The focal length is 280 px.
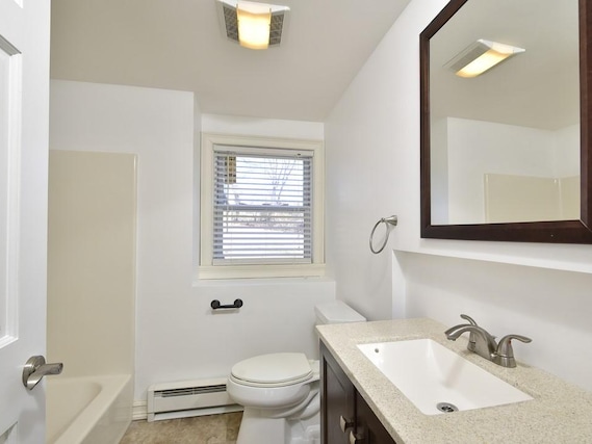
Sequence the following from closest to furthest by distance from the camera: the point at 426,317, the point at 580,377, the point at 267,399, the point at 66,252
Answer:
the point at 580,377, the point at 426,317, the point at 267,399, the point at 66,252

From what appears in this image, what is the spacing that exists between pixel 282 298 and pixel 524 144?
5.96ft

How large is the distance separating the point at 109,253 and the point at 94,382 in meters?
0.81

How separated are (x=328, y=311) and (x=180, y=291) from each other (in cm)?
107

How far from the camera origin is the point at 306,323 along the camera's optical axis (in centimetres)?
222

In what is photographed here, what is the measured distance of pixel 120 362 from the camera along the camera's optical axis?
1.94 metres

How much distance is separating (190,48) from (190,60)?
12cm

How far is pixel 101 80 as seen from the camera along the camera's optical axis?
76.4 inches

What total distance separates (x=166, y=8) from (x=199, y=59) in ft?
1.22

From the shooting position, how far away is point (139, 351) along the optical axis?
2.00 metres

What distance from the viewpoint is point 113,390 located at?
1.76 m

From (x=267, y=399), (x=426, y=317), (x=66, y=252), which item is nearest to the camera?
(x=426, y=317)

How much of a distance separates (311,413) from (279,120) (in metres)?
2.21

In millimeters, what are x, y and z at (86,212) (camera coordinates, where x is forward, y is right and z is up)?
(1937, -1379, 63)

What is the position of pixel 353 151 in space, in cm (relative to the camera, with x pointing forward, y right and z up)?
(184, 38, 47)

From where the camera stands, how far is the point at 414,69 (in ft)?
3.87

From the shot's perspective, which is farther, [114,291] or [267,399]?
[114,291]

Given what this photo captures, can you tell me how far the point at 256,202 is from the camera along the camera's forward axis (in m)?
2.49

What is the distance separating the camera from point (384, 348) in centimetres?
100

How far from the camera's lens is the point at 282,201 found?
8.29 feet

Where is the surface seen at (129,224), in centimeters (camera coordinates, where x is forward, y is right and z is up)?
(198, -113, -1)

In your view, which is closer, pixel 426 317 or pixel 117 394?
pixel 426 317
